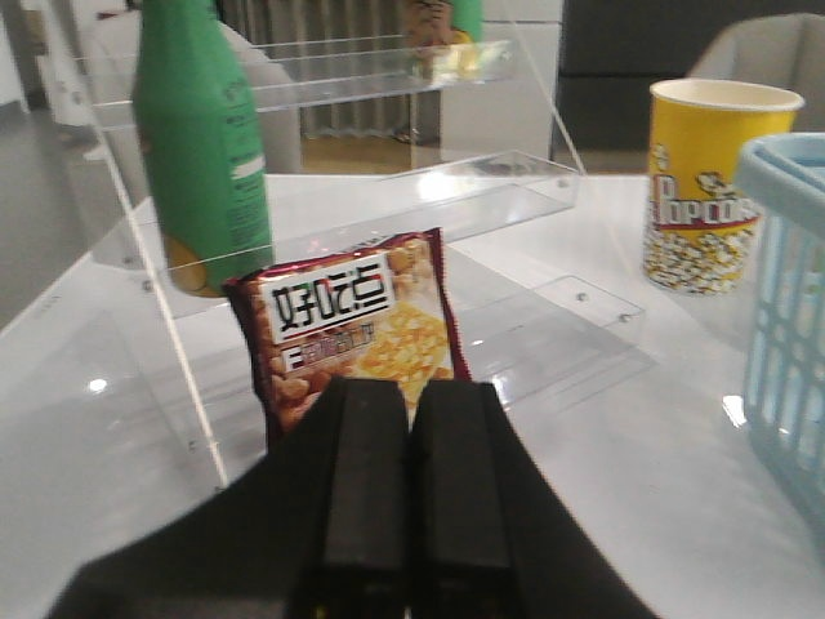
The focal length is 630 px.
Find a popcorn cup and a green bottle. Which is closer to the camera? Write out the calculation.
Popcorn cup: at (700, 225), depth ≈ 56.2 cm
Green bottle: at (196, 116), depth ≈ 33.0 cm
Depths: 33.0 < 56.2
Closer: green bottle
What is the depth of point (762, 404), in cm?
39.1
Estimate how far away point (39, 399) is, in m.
0.453
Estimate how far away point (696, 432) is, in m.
0.425
